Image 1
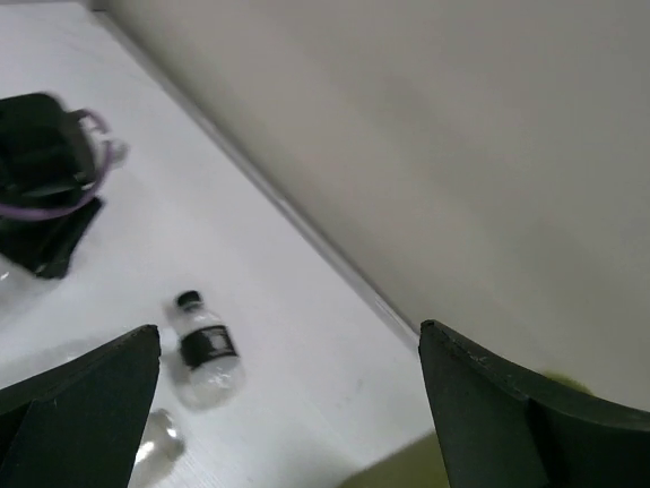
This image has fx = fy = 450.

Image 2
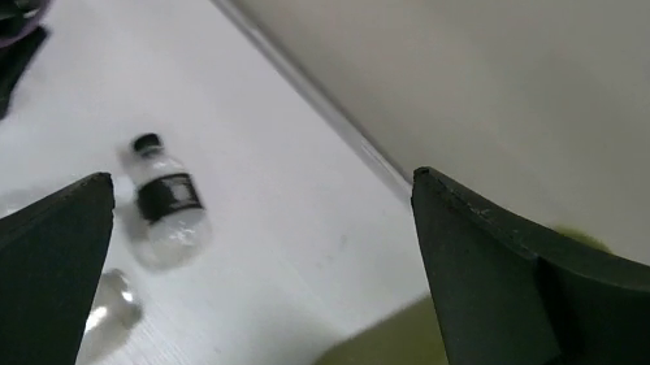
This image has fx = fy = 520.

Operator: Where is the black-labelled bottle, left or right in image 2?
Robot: left
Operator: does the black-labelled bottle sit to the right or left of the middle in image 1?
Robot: left
